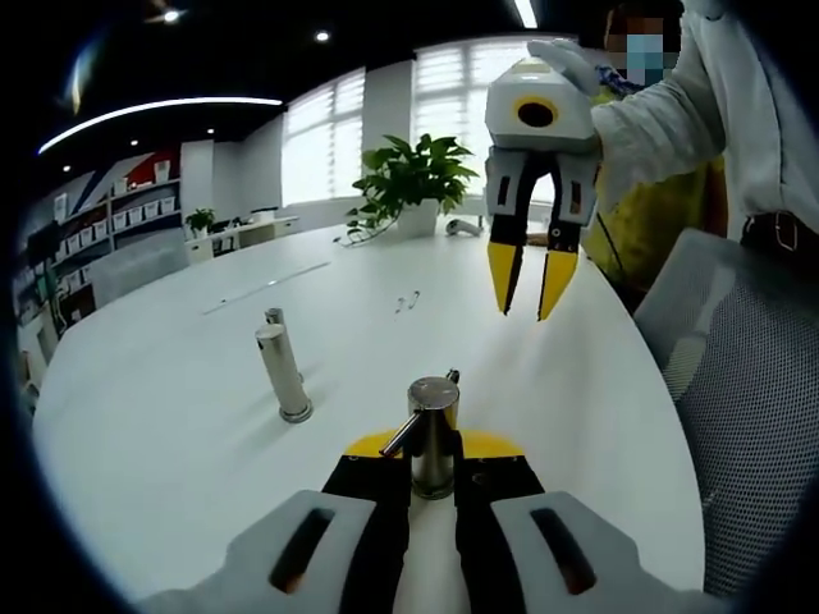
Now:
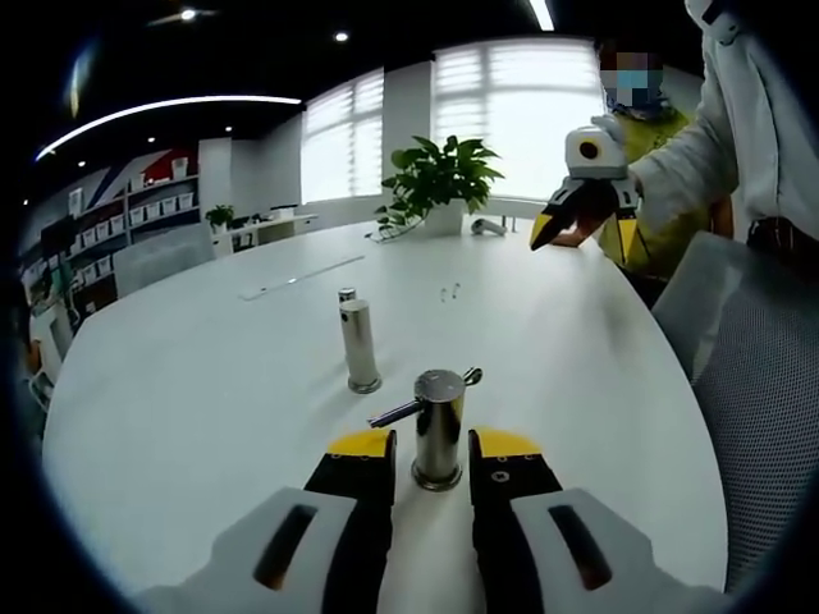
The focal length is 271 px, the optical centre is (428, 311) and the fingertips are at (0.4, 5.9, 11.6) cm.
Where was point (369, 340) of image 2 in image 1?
[292, 365]
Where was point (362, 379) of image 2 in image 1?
[290, 407]
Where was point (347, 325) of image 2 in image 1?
[264, 350]
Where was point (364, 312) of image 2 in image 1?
[282, 338]
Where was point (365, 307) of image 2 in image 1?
[281, 333]
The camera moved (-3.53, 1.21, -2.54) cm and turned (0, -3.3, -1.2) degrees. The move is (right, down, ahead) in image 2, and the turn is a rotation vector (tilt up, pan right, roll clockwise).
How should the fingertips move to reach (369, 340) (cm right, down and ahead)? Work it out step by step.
Match in image 1: (292, 365)
Lens distortion: too large to triangulate
Depth by eye ≈ 17.7 cm
Right of the camera ≈ -4.0 cm
Down from the camera ≈ 2.0 cm
Offset = (right, down, depth) − fingertips = (-4.0, 2.0, 17.7) − (0.4, 5.9, 11.6) = (-4.4, -3.9, 6.1) cm
Would closing now pinch that exact spot? no
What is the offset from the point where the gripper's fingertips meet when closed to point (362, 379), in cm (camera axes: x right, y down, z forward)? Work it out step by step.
Match in image 1: (290, 407)
Lens distortion: too large to triangulate
Depth by eye ≈ 18.4 cm
Right of the camera ≈ -4.7 cm
Down from the camera ≈ 4.8 cm
Offset = (right, down, depth) − fingertips = (-4.7, 4.8, 18.4) − (0.4, 5.9, 11.6) = (-5.1, -1.1, 6.8) cm
Would closing now pinch that exact spot? no
